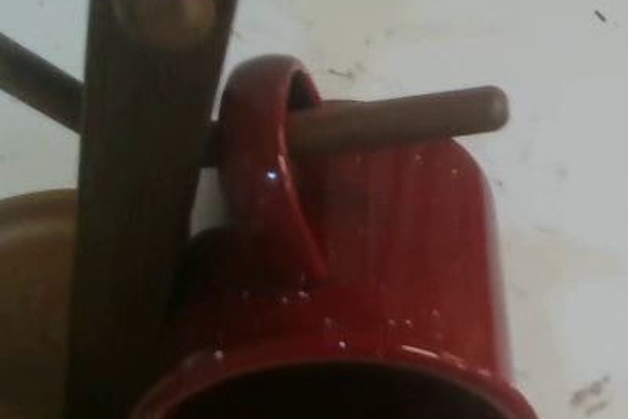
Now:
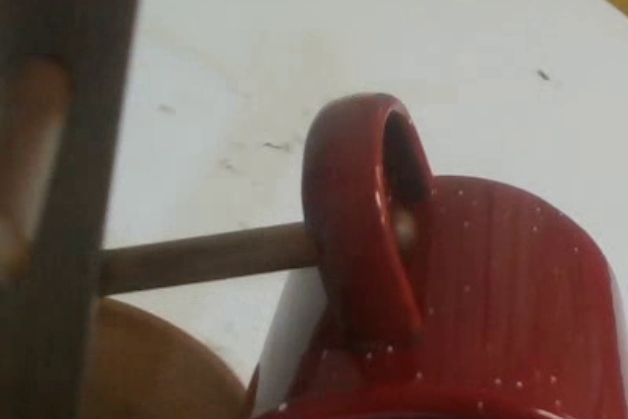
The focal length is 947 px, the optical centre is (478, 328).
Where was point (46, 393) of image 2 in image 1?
[142, 267]
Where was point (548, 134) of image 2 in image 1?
[607, 74]
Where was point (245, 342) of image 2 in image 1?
hidden
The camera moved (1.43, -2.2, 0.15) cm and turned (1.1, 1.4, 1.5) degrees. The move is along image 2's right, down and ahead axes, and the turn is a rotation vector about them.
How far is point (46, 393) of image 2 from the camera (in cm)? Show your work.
Match in image 1: (142, 267)
Lens distortion: small
With the camera's turn undone = (142, 267) rotated by (-1.1, -1.4, -1.5) degrees = (115, 294)
Disparity in y = 294 - 393 = -99 px
Pixels from centre = 294 - 328 = -34 px
Depth = (focal length * move down - pixels from centre * move ahead) / disparity = (947 * (-2.2) - (-34) * 0.15) / (-99) = (-2083.4 - (-5.1)) / (-99) = -2078.3 / (-99) = 21.0 cm
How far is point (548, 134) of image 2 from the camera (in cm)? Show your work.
Match in image 1: (607, 74)
Lens distortion: small
With the camera's turn undone = (607, 74) rotated by (-1.1, -1.4, -1.5) degrees = (577, 91)
Disparity in y = 91 - 134 = -43 px
Pixels from centre = 91 - 328 = -237 px
Depth = (focal length * move down - pixels from centre * move ahead) / disparity = (947 * (-2.2) - (-237) * 0.15) / (-43) = (-2083.4 - (-35.55)) / (-43) = -2047.85 / (-43) = 47.6 cm
